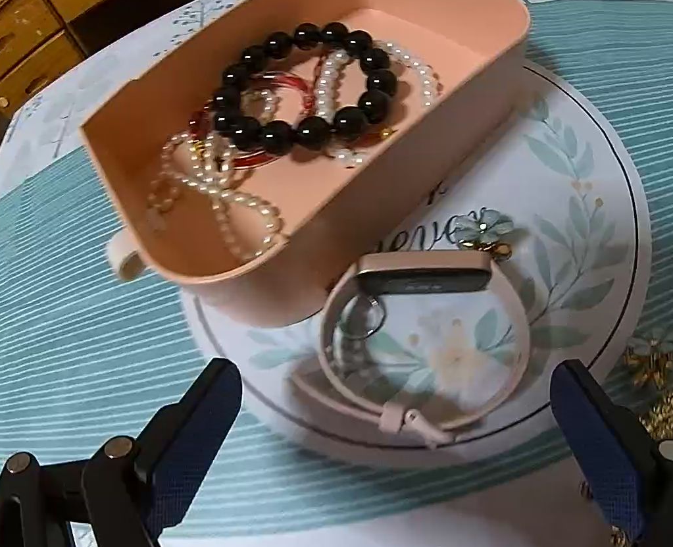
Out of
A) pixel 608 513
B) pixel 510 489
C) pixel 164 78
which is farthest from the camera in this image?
pixel 164 78

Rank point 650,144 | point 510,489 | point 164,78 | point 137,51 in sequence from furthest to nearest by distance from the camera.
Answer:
1. point 137,51
2. point 164,78
3. point 650,144
4. point 510,489

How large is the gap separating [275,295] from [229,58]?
5.32 inches

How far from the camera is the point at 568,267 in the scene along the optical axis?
131mm

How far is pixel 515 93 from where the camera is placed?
14.9cm

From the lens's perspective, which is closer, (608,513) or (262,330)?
(608,513)

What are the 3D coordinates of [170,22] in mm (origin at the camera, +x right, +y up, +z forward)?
(-143, 198, 264)

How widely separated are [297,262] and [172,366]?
0.259 ft

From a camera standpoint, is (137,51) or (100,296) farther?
(137,51)

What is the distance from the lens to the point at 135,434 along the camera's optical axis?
147 mm

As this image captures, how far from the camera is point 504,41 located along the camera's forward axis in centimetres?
15.2

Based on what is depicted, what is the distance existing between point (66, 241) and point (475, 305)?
0.22 m

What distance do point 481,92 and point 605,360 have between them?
4.17 inches

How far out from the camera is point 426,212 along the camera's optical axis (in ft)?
0.50

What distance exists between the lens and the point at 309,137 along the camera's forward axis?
0.15 metres

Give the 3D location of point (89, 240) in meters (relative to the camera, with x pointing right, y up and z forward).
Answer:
(-0.136, 0.016, 0.192)

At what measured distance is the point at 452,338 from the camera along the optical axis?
0.436 ft

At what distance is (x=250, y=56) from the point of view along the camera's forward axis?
0.18 meters

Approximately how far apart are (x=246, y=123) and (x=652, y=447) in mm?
177

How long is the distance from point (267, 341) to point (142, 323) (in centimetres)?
6.2

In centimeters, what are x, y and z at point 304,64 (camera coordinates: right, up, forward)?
(-2.0, 11.0, 19.5)

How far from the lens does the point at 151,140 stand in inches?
7.30
